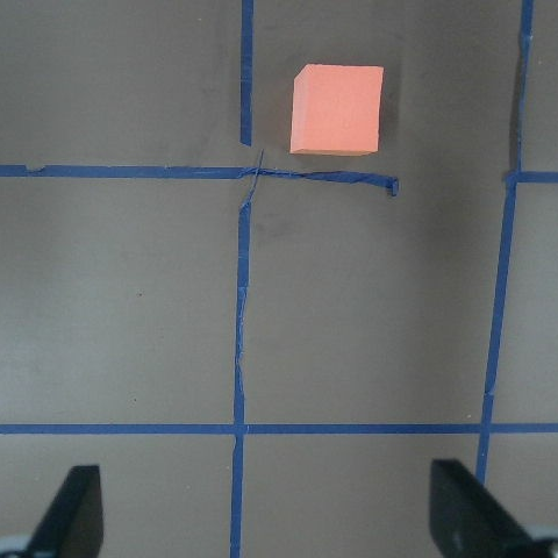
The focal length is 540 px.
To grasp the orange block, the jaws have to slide right.
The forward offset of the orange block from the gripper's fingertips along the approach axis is 26.0 cm.
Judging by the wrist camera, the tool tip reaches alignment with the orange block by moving up.
